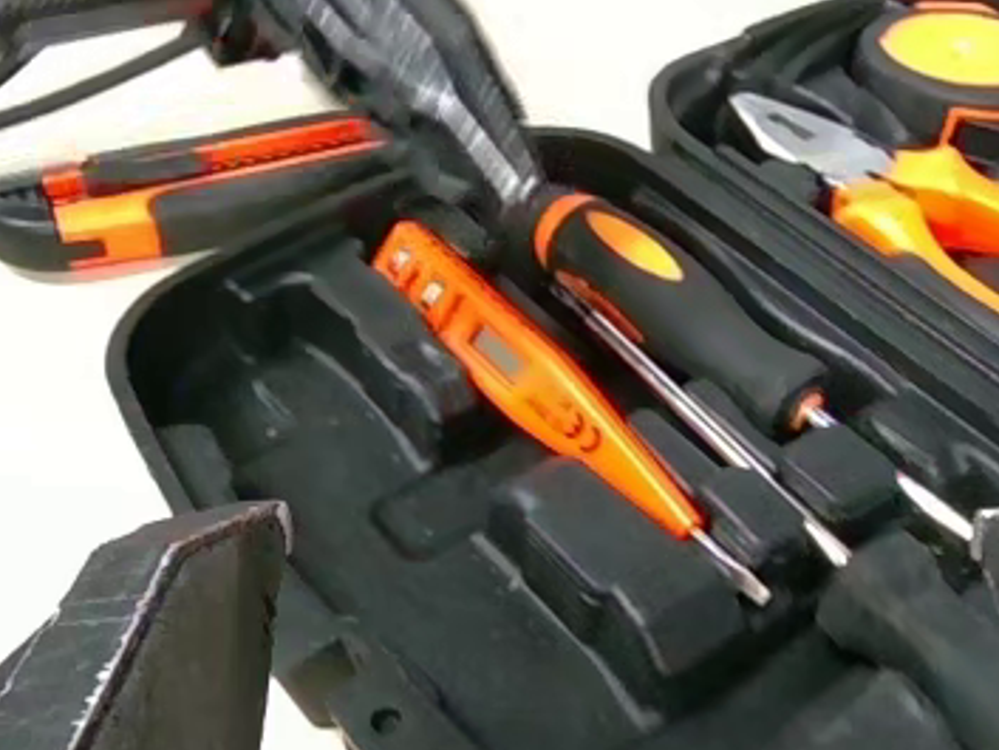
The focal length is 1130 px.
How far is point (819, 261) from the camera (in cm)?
24.7
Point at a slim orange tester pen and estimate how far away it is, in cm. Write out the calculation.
Pixel: (533, 383)
Endpoints: (549, 447), (599, 394)
Size in pixels = √((599 - 549)² + (447 - 394)²) = 73 px
True size ≈ 1.5 cm
Distance from the camera = focal length × true size / size in pixels = 1130 × 1.5 / 73 = 23.2 cm
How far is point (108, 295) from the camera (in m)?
0.28
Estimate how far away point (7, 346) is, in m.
0.27
